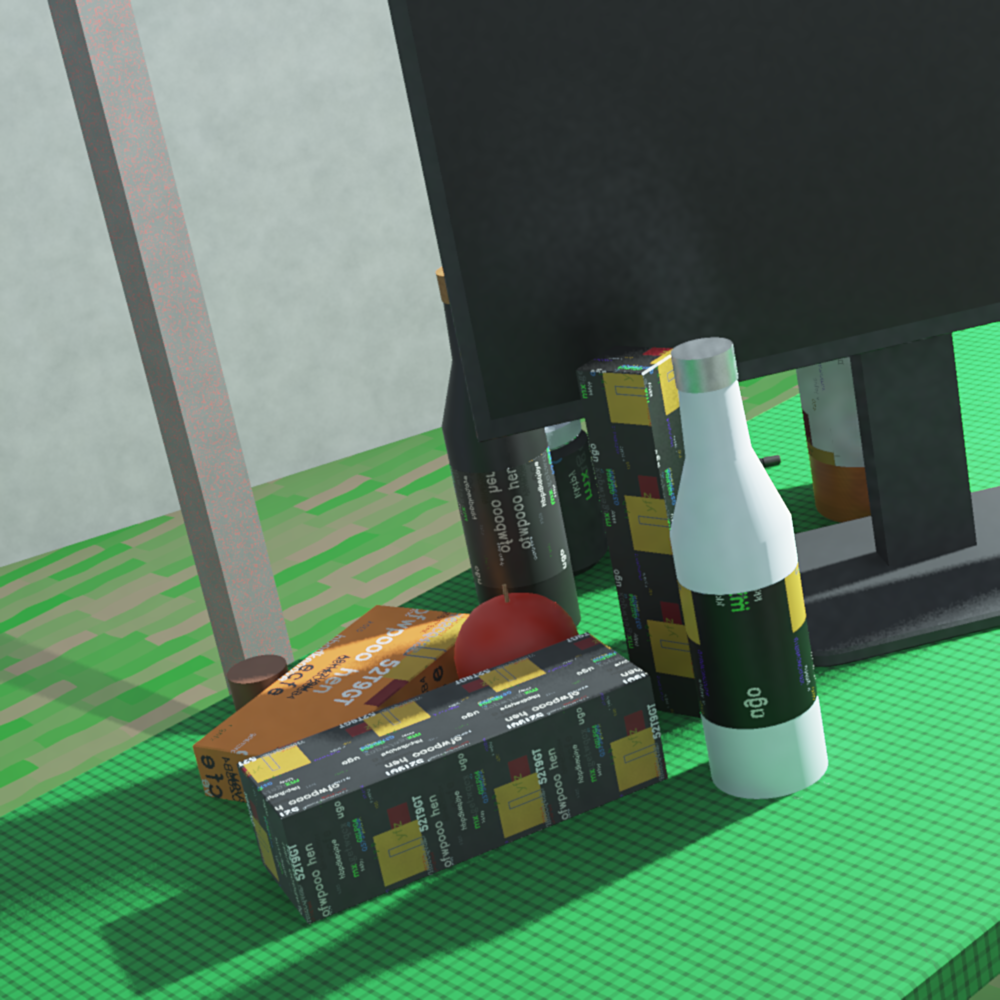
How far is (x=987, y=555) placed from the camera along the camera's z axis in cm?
128.7

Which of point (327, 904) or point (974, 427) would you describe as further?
point (974, 427)

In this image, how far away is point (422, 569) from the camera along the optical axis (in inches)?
141.78

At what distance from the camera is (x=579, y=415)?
1.225m

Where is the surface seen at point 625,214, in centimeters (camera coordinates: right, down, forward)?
(6.8, -15.6, 118.9)

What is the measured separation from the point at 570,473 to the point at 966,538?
0.247 m

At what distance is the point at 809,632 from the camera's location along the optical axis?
4.060 ft

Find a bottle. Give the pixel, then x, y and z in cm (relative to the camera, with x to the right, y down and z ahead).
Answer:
(741, 592), at (11.7, 4.5, 105.5)

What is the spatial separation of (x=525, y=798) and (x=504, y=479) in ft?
0.775

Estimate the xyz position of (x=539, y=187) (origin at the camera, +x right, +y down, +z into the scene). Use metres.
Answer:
(0.021, -0.169, 1.177)

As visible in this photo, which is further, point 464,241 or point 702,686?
point 464,241

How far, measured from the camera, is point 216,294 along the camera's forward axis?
3.992 m

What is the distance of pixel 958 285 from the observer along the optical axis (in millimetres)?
1233

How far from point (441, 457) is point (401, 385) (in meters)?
0.191

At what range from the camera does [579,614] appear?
1331 millimetres

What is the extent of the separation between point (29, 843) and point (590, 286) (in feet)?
1.429

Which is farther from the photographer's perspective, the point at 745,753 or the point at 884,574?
the point at 884,574

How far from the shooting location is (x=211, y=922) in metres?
1.088
